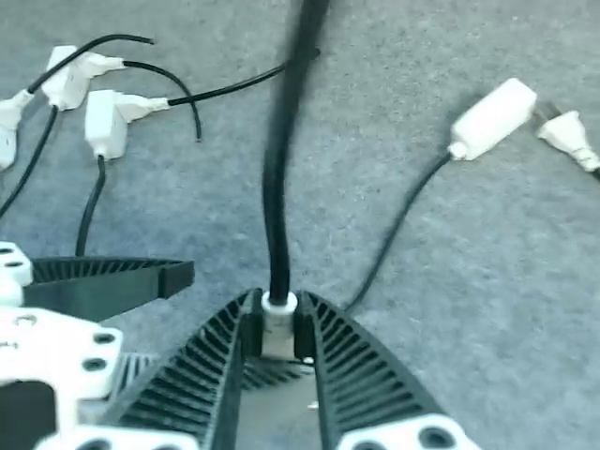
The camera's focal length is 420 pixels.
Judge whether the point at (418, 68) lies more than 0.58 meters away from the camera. No
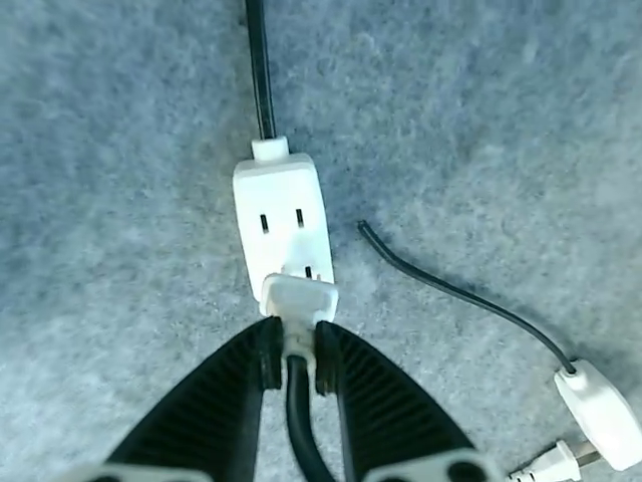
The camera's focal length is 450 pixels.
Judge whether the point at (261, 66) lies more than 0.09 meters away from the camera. Yes
